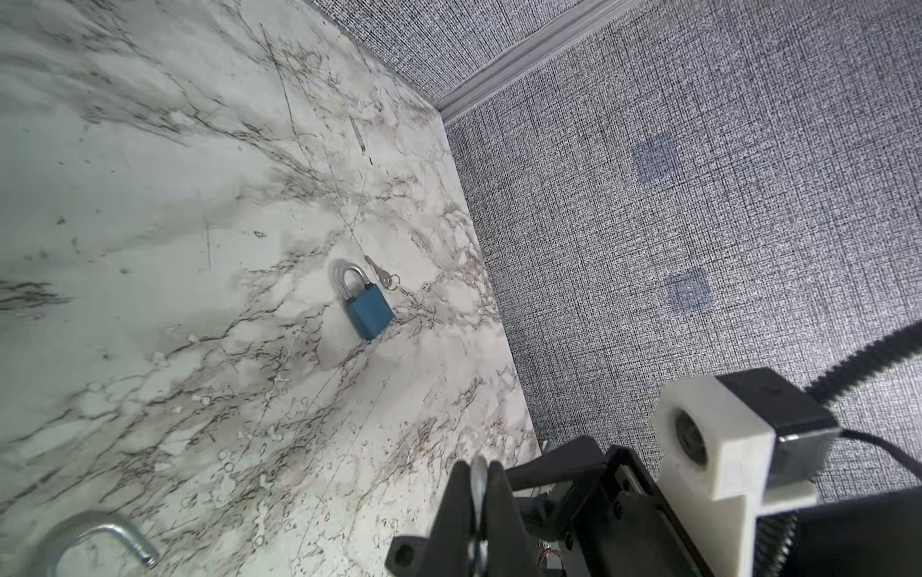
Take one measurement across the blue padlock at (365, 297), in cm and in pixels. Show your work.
Physical span ≈ 4.0 cm
Edges: (345, 308), (380, 290)
Apparent span = √((380 - 345)² + (308 - 290)²) = 39 px
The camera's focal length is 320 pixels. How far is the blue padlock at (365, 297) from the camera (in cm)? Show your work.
Depth = focal length × physical span / apparent span = 320 × 4.0 / 39 = 32.8 cm
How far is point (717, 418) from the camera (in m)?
0.110
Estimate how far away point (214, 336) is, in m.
0.208
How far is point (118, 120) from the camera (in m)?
0.196
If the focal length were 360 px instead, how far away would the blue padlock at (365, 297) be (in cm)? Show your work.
Depth = focal length × physical span / apparent span = 360 × 4.0 / 39 = 36.9 cm
